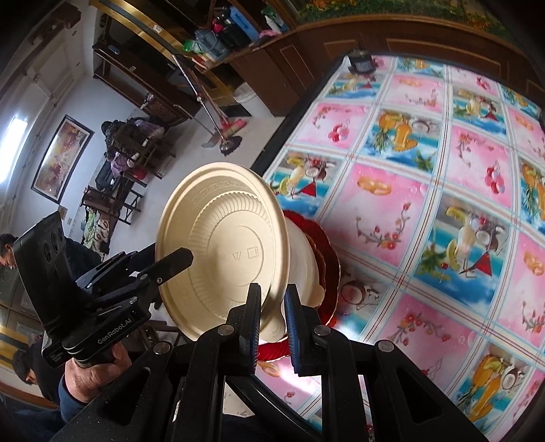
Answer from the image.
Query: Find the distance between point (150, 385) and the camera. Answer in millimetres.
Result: 45 millimetres
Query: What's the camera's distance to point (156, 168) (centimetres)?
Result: 281.8 centimetres
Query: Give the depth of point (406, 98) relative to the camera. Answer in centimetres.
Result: 27.7 centimetres
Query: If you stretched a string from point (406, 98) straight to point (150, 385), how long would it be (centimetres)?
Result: 49.9 centimetres
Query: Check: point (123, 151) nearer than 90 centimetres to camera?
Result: no
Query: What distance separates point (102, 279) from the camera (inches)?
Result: 6.1 inches
